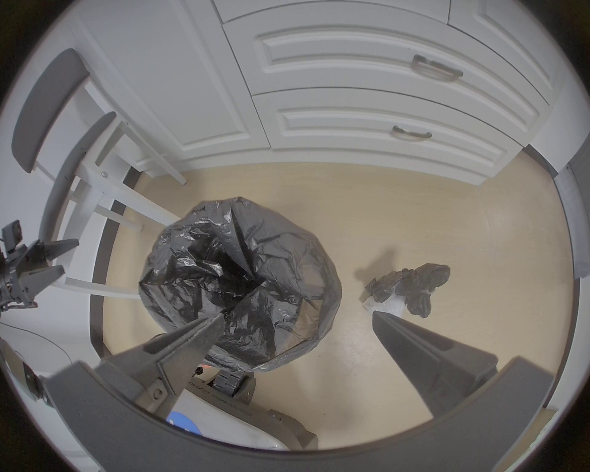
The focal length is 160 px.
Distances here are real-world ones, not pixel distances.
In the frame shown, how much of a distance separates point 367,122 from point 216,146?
0.472 meters

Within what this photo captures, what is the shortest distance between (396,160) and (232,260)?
0.542 meters

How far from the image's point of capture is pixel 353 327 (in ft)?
1.148

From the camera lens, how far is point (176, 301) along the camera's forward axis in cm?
17.3

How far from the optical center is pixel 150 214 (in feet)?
0.859

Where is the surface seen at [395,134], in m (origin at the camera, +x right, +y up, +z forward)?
(0.265, 0.267, 0.328)

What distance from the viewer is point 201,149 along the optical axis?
48.3 centimetres

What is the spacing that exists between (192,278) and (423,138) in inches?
23.67

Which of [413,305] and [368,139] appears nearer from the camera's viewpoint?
[413,305]

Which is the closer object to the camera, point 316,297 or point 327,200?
point 316,297

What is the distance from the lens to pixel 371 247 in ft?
1.318

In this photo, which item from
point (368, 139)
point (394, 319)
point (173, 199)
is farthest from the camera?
point (173, 199)

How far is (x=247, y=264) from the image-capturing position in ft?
0.820

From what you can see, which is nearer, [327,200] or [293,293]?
[293,293]

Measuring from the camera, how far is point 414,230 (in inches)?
15.39

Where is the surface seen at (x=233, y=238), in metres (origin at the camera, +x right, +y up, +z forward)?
(-0.090, -0.003, 0.225)

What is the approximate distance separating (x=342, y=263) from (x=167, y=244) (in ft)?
1.263

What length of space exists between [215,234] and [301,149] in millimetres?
383

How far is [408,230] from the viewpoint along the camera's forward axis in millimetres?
394

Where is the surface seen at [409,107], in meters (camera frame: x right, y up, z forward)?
(0.259, 0.291, 0.245)

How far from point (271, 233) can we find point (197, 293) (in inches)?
5.88

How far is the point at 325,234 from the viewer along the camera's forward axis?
436 millimetres

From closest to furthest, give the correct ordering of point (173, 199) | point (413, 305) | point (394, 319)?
point (394, 319), point (413, 305), point (173, 199)
